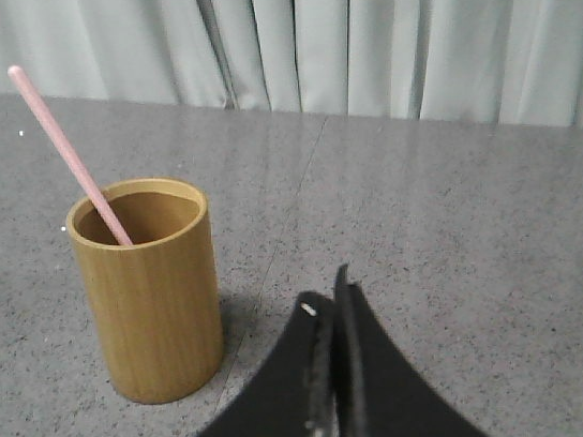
(1) Is the pale pink chopstick at column 68, row 154 to the gripper's left or to its right?
Solution: Left for the pale pink chopstick at column 68, row 154.
(2) How far ahead of the fingertips, along the gripper's axis, is the tan bamboo cup at column 147, row 289? No need to be exact.
Solution: 17 cm in the pointing direction.
(3) How far is it, along the gripper's heading, from the fingertips to the pale pink chopstick at column 68, row 154? No need to be exact.
Solution: Something like 21 cm.
(4) How far sideways must you move the gripper to be aligned with the tan bamboo cup at column 147, row 289? No need to be exact.
Solution: I'd say 11 cm to the left.
